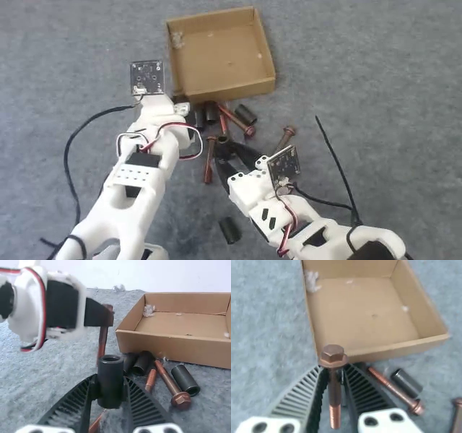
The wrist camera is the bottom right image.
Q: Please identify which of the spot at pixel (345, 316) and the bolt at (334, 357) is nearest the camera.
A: bolt at (334, 357)
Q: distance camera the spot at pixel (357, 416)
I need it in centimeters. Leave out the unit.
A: 7.9
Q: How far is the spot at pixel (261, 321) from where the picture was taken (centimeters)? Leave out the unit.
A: 20.5
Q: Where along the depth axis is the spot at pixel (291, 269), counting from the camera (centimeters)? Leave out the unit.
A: 25.3
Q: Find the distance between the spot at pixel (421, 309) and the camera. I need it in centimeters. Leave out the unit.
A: 23.2
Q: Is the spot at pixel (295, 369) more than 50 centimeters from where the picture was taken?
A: Nope.
